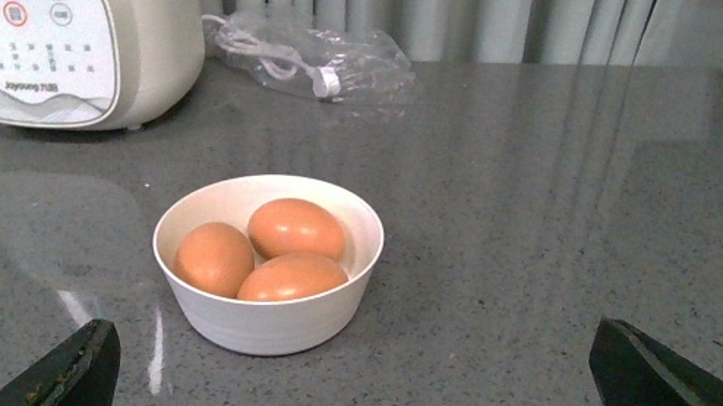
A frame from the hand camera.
Q1. how far ahead along the gripper direction is the white bowl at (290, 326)
Use cm.
A1. 13.2

Q2. camera to the egg at (215, 260) distance pls
Use cm.
A2. 29.6

